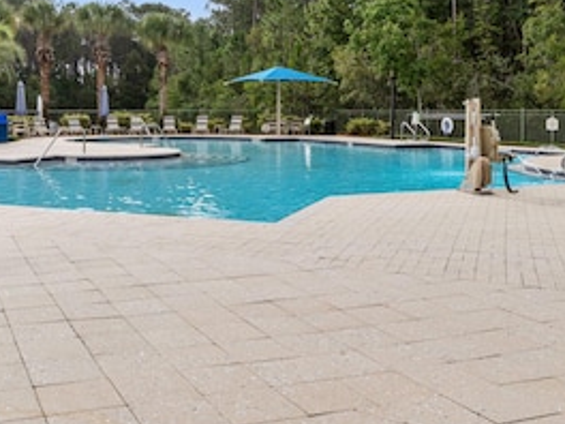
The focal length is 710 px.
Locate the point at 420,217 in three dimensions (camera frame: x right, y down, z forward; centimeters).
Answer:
(145, 3, 789)

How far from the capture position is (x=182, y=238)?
6307 millimetres

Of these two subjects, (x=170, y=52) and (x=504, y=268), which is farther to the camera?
(x=170, y=52)

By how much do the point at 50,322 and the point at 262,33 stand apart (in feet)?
89.2

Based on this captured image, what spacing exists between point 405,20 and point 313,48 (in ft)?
16.7

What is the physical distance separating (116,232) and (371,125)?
57.2ft

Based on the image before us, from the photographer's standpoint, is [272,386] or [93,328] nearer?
[272,386]

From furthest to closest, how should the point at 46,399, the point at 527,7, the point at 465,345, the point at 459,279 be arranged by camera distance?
the point at 527,7
the point at 459,279
the point at 465,345
the point at 46,399

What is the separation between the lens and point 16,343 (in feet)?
11.5

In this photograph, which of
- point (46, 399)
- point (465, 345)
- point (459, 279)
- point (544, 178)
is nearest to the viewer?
point (46, 399)

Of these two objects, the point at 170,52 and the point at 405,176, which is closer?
the point at 405,176

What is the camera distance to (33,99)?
3292 centimetres

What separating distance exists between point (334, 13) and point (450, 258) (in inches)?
846

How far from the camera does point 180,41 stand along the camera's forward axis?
28.1 m

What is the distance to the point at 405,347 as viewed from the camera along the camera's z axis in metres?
3.66

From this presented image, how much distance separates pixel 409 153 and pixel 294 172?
17.1ft

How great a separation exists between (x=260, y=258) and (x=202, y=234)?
3.51 feet

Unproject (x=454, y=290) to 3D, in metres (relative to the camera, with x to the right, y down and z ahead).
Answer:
(1.09, 0.48, 4.82)

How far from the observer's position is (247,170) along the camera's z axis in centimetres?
1541

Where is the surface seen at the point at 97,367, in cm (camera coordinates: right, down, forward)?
(-84, 69, 325)

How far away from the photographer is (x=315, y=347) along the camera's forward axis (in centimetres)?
361

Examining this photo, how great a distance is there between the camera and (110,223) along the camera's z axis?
7.01m

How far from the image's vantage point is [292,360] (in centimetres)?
343
